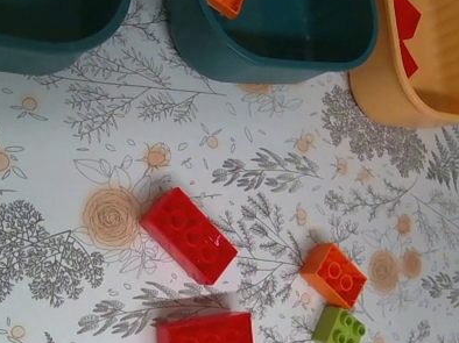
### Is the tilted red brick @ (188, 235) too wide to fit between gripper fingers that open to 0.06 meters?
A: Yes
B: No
B

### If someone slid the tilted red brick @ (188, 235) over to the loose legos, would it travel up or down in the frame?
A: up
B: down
B

